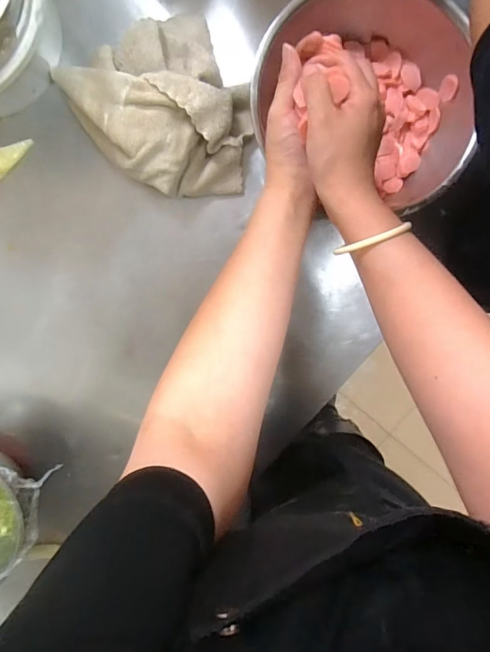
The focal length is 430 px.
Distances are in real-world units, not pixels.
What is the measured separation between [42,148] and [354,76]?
1.207 ft

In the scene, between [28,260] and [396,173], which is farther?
[28,260]

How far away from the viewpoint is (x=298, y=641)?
18.7 cm

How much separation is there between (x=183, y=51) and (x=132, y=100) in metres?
0.089

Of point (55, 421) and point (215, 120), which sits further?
point (55, 421)

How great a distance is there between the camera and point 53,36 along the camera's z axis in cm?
45.7

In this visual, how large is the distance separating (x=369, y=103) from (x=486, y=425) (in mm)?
242

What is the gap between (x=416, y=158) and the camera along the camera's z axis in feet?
1.514

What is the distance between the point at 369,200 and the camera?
322 mm

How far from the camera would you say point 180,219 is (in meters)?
0.501

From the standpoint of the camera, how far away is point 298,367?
550 mm

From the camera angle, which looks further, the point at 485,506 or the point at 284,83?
the point at 284,83

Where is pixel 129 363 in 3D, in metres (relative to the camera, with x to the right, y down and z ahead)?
(-0.147, 0.046, 0.547)

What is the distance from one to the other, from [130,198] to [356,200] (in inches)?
11.43

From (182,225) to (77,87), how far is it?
0.594ft

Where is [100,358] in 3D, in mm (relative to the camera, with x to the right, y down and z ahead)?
(-187, 40, 555)

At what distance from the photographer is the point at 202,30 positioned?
45.6cm

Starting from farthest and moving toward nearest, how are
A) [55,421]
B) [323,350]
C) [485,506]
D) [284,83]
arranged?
1. [55,421]
2. [323,350]
3. [284,83]
4. [485,506]

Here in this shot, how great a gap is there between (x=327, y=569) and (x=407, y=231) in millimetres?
231

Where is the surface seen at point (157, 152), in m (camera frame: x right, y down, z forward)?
(-0.092, -0.185, 0.436)

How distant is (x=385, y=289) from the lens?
311mm

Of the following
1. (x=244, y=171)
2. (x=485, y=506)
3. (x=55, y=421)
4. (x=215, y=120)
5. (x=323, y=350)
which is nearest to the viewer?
(x=485, y=506)

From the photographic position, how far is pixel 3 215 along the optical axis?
1.645 ft
